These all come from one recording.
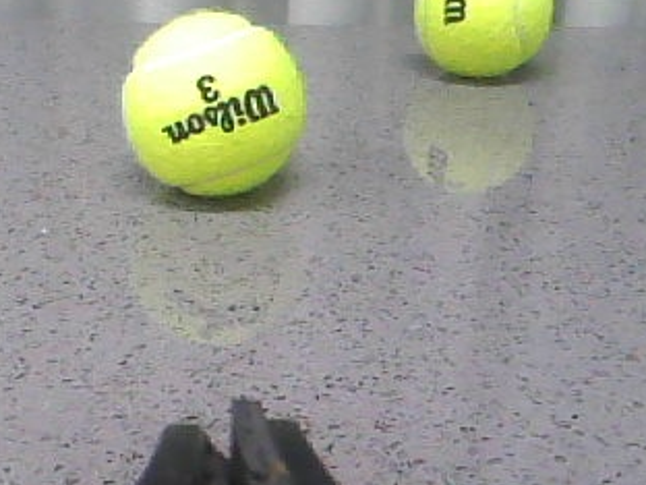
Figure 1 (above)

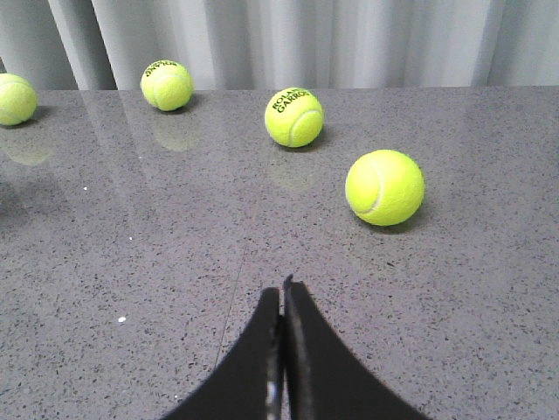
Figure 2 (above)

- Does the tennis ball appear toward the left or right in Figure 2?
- right
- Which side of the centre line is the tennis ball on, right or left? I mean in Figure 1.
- left
